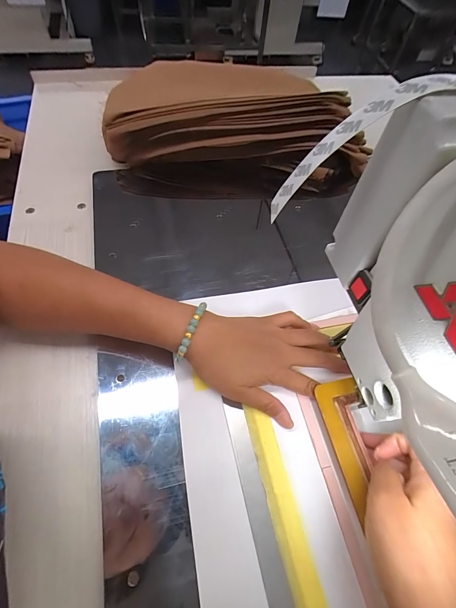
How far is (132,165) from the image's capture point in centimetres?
49.0

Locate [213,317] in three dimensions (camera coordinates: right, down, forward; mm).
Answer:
(-15, 14, 320)

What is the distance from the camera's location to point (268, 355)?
1.005 ft

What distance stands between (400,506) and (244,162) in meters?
0.463

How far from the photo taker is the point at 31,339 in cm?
32.9

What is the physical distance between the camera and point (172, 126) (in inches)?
17.20

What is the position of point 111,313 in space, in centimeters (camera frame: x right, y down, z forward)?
(-10.9, 0.9, 29.0)

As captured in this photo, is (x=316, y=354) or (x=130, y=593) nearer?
(x=316, y=354)

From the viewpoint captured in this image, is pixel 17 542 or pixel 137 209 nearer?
pixel 17 542

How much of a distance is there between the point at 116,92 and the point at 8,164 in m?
0.241

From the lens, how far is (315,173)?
475 millimetres

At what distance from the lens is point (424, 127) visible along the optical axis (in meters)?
0.151

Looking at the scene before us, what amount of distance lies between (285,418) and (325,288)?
175 millimetres

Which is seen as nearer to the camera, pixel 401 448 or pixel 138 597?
pixel 401 448

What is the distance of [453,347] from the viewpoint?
14.4 cm

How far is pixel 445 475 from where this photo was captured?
0.433 feet

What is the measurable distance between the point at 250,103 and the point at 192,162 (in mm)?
118

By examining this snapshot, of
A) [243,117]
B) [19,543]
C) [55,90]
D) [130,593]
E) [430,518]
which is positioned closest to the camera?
[430,518]

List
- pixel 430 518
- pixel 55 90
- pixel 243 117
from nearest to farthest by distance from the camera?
pixel 430 518, pixel 243 117, pixel 55 90

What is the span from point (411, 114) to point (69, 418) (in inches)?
13.72

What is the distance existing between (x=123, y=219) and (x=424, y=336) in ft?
1.516

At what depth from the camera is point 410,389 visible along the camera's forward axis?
0.453 ft

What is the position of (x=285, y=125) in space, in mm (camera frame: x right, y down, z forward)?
(84, -263, 456)
